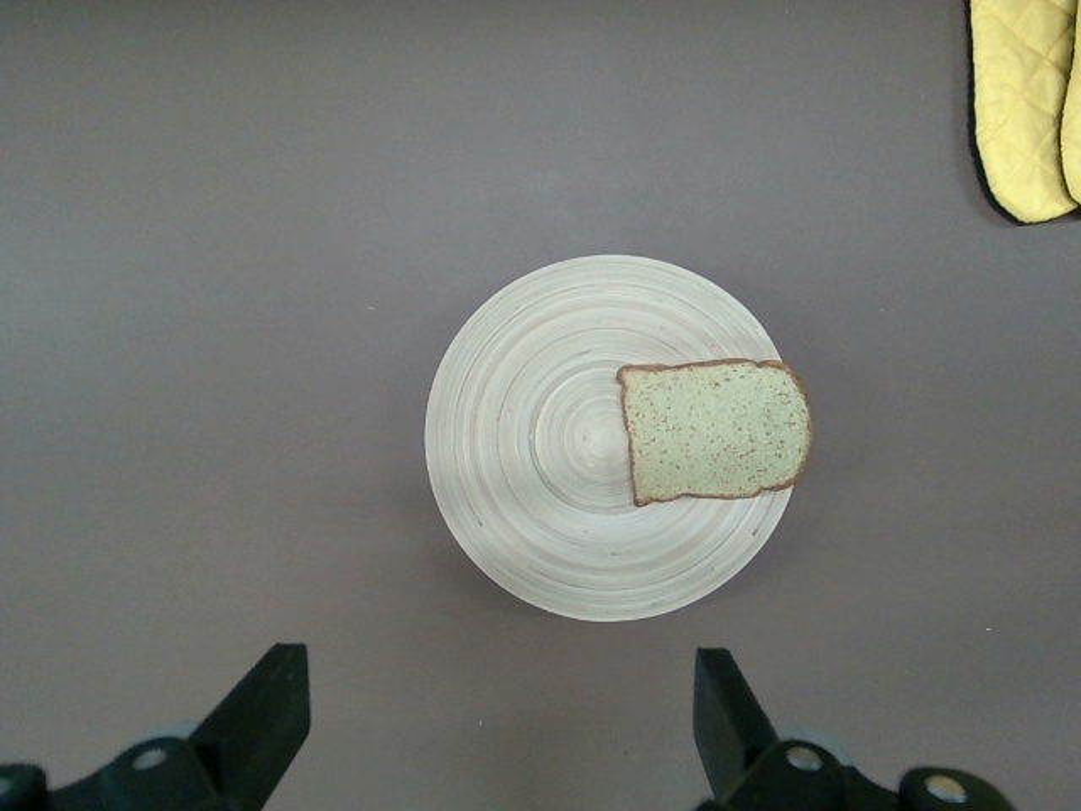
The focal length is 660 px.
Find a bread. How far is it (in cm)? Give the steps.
Position in the image: (718, 429)
Endpoints: (628, 436), (810, 421)
Span in the image = sqrt((810 - 628)**2 + (436 - 421)**2) = 183 px
True span ~ 13.7 cm
Depth = focal length * true span / span in the image = 660 * 13.7 / 183 = 49.4 cm
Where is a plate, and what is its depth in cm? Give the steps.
Position in the image: (527, 451)
Endpoints: (591, 256), (619, 618)
Span in the image = sqrt((619 - 591)**2 + (618 - 256)**2) = 363 px
True span ~ 29.8 cm
Depth = focal length * true span / span in the image = 660 * 29.8 / 363 = 54.2 cm
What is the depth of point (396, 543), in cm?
58.2
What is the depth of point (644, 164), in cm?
52.9
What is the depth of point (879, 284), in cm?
53.0
